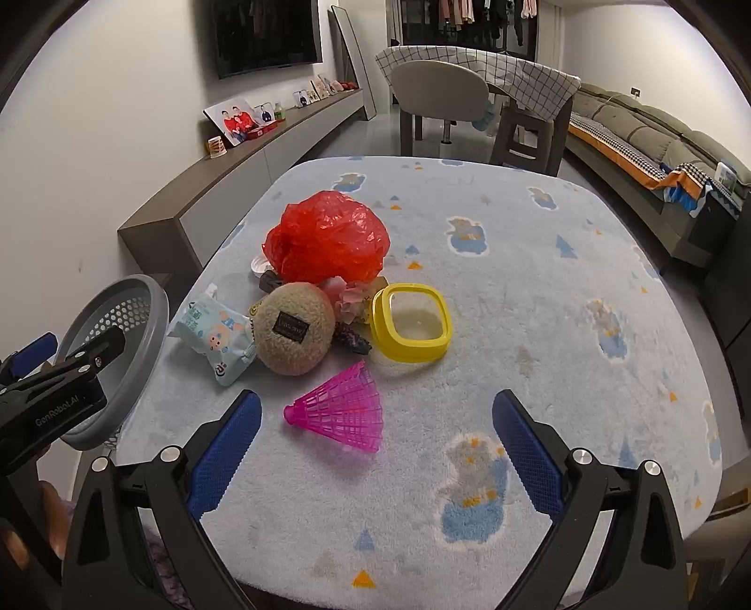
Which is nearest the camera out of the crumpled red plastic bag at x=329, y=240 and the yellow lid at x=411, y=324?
The crumpled red plastic bag.
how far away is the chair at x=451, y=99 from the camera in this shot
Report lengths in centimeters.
Depth: 75.0 cm.
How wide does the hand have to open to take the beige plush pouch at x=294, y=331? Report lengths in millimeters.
Roughly 65 mm.
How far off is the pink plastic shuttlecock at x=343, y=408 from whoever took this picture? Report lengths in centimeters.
Roughly 20.6 cm.
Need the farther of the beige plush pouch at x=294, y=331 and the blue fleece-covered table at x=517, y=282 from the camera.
My answer is the blue fleece-covered table.
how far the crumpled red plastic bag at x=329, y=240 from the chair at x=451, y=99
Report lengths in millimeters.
roughly 925 mm
